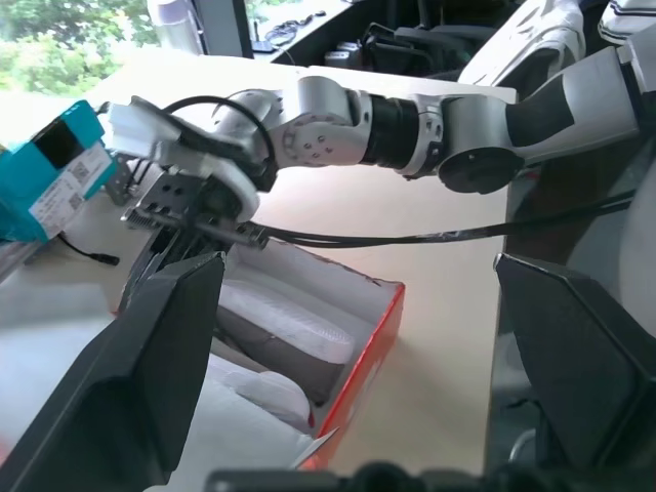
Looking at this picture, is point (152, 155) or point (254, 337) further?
point (254, 337)

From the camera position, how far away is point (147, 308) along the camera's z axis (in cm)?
7.0

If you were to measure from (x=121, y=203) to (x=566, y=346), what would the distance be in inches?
20.88

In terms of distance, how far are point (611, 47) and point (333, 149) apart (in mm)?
213

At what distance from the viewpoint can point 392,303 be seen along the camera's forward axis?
12.36 inches

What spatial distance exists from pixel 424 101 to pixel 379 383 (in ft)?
0.79

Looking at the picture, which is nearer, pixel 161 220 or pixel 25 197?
pixel 161 220

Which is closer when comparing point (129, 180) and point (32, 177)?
point (32, 177)

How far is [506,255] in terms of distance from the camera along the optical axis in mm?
103

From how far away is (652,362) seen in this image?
0.201 ft

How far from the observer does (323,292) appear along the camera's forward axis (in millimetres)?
375

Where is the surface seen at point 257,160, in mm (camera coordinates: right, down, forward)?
(-52, -64, 304)

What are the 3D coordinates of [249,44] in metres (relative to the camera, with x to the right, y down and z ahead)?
(-0.230, -0.600, 1.197)

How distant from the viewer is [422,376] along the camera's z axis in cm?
35.2

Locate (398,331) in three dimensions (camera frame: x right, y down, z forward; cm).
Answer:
(6.5, 7.9, 37.2)

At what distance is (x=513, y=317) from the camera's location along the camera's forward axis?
0.311 feet

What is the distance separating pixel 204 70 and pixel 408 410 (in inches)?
27.32

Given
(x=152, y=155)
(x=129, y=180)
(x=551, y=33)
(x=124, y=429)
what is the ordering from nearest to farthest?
1. (x=124, y=429)
2. (x=152, y=155)
3. (x=129, y=180)
4. (x=551, y=33)

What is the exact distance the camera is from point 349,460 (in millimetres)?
311

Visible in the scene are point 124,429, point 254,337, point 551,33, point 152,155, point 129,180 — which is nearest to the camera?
point 124,429

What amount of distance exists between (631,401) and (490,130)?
0.945 feet

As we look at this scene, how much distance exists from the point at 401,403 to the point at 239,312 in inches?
6.25

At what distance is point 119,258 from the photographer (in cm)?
45.2
